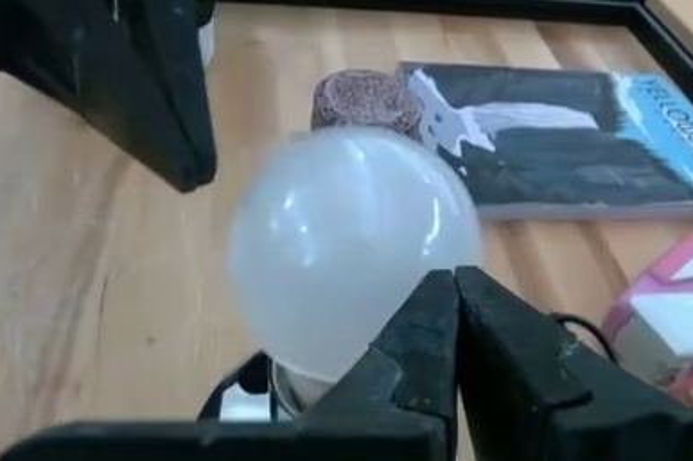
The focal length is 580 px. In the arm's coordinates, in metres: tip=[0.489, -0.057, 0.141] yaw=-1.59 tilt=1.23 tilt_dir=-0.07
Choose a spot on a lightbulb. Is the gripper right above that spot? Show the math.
Lightbulb: at (349, 250)
Spot straight below the gripper: below the image
Error right in the image ~ -0.020 m
Error up in the image ~ 0.013 m
Image right, in the arm's axes = (cos(yaw), sin(yaw)) = (cos(-1.59), sin(-1.59)) = (-0.019, -1.000)
Image up, in the arm's axes = (-sin(yaw), cos(yaw)) = (1.000, -0.019)
Move = error right * image right + error up * image up = -0.020 * (-0.019, -1.000) + 0.013 * (1.000, -0.019) = (0.013, 0.020) m
New position = tip + move = (0.489, -0.057) + (0.013, 0.020) = (0.502, -0.037) m
Distance to move = sqrt(0.013**2 + 0.020**2) = 0.024 m
Lined up (within 0.02 m)? 0.024 >= 0.02, so no
